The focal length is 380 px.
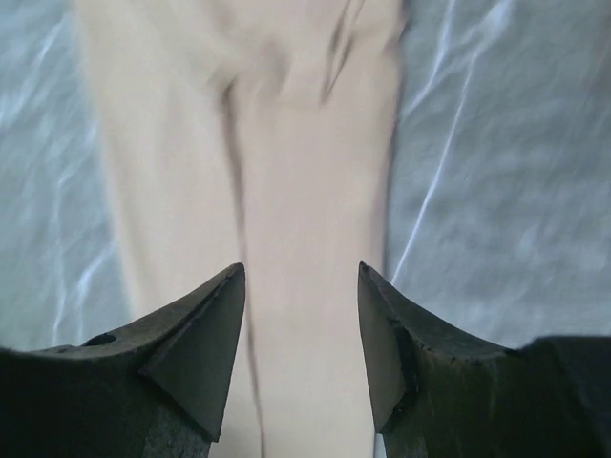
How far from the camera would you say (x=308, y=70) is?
240mm

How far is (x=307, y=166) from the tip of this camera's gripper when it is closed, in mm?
125

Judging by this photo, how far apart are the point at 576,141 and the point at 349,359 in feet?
0.703

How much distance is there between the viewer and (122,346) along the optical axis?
0.070 m

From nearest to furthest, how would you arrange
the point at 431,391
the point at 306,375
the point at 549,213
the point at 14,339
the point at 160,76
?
the point at 431,391 → the point at 549,213 → the point at 160,76 → the point at 306,375 → the point at 14,339

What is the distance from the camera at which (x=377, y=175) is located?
0.820ft

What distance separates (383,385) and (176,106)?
24.5cm

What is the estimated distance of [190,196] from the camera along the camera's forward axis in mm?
286

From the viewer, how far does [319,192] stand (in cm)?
26.2

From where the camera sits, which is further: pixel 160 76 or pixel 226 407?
pixel 226 407

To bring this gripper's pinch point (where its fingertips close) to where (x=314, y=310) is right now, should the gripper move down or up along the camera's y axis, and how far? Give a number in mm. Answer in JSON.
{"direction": "down", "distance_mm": 46}

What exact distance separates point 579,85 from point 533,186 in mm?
60

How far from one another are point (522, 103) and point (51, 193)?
362mm

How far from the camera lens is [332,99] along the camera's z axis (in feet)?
0.795

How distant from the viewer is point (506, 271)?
0.818 ft

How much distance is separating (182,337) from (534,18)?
0.240 metres

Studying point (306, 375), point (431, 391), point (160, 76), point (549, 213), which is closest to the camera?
point (431, 391)

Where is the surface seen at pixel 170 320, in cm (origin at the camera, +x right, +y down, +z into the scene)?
(-3.4, 2.2, 9.0)

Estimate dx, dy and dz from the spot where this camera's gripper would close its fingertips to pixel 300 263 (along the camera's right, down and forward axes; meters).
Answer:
(-0.004, 0.009, 0.133)

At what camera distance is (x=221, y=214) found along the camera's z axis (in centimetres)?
28.5

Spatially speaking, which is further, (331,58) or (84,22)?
(84,22)

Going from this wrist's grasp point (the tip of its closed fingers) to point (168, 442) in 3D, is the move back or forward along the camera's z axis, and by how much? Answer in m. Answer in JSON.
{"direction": "back", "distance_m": 0.072}

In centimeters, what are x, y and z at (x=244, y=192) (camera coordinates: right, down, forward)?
(-5.0, -2.6, 27.5)

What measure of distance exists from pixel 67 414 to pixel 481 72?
0.799ft

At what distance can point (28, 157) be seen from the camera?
1.019 ft

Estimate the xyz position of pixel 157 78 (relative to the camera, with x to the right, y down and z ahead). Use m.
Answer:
(-0.111, -0.106, 0.265)

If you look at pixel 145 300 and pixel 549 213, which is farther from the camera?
pixel 145 300
